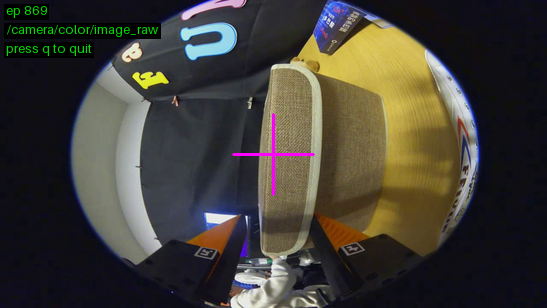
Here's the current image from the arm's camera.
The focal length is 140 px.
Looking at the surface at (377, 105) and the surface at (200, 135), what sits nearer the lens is the surface at (377, 105).
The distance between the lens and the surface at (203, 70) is 66 cm.
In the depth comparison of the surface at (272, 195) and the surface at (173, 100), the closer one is the surface at (272, 195).
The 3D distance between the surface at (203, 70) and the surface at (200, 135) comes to 62 cm.
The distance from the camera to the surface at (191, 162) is 104 cm.
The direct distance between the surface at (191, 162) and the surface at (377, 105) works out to 126 cm.
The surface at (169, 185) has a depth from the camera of 100 cm.
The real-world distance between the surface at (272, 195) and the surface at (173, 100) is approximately 150 cm.
